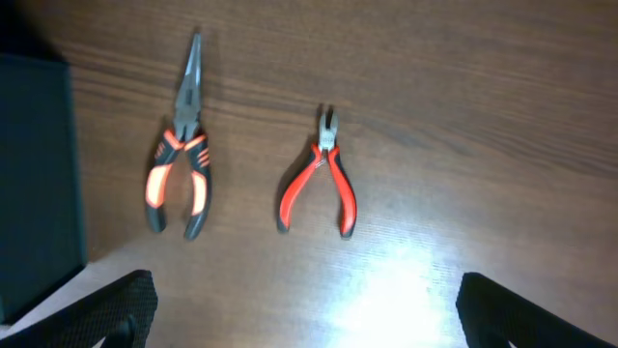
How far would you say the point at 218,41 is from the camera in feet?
0.806

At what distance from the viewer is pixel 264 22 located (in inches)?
9.54

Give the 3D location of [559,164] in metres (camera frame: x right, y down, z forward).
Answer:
(0.221, -0.007, 0.271)

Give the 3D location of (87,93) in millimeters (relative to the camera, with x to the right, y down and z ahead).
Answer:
(-180, -65, 255)

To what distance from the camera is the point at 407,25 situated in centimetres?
24.3

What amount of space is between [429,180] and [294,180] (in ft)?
0.388

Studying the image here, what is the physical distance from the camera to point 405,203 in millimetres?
280

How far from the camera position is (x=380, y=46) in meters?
0.247

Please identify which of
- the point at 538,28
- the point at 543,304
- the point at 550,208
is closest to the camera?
the point at 538,28

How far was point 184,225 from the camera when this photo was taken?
0.285 meters

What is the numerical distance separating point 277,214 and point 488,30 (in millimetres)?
228

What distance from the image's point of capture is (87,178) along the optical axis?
27.3cm

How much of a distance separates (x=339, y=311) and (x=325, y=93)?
209 mm

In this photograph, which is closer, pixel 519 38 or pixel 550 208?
pixel 519 38

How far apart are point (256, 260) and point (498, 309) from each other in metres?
0.243

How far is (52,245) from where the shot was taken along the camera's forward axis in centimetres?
25.1

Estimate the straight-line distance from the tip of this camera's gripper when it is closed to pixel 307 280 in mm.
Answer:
215

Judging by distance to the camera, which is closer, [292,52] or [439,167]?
[292,52]

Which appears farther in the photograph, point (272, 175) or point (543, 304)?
point (543, 304)

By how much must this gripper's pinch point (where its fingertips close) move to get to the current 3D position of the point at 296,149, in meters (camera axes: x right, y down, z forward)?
(-0.008, -0.055, 0.173)

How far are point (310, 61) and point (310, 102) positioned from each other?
3.2 cm

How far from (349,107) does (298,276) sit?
0.535 ft

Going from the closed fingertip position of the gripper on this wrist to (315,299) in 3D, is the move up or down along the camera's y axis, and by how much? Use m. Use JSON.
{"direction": "down", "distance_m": 0.088}

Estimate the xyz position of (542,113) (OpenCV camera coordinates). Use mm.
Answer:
(198, -50, 260)

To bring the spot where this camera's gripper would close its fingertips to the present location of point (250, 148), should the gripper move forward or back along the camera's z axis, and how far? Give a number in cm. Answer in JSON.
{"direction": "forward", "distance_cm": 17.2}

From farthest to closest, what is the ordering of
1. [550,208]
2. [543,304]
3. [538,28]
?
[543,304]
[550,208]
[538,28]

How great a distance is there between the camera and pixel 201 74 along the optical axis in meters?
0.252
